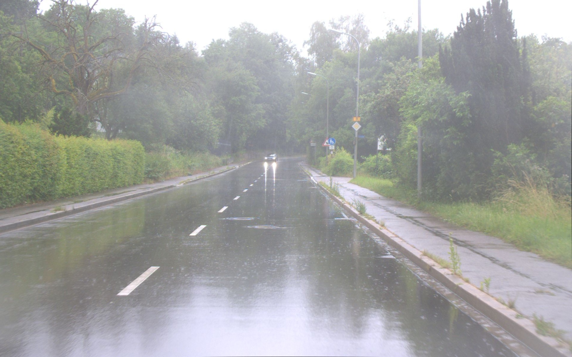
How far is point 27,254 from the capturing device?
2823 centimetres

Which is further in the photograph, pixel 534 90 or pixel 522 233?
pixel 534 90

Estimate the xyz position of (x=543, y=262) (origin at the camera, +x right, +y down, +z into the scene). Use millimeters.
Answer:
(3625, 1217, 14284)

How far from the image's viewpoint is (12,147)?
2666 centimetres

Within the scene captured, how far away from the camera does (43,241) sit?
2952 cm

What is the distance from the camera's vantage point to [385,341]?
340 inches

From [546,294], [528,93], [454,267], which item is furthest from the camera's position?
[528,93]

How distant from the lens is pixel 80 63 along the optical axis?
57.9 meters

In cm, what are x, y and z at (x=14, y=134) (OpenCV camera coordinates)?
(-711, -106, 2689)

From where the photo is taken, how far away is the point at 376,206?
88.6ft

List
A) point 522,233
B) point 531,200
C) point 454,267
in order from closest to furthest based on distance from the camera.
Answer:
point 454,267
point 522,233
point 531,200

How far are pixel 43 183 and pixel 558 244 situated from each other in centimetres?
1826

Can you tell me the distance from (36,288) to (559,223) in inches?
655

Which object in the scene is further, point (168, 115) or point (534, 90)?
point (168, 115)

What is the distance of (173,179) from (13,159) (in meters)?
31.7

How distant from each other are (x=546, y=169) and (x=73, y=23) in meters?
39.0

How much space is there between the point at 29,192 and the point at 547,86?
14.3m

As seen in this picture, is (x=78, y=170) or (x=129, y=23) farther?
(x=129, y=23)

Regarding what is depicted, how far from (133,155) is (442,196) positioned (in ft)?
64.8

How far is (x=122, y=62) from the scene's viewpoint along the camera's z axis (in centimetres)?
6239

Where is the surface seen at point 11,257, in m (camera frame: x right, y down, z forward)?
(-7.00, 2.11, 26.19)

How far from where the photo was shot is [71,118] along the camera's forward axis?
49.5 meters

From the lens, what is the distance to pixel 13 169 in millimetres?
26560
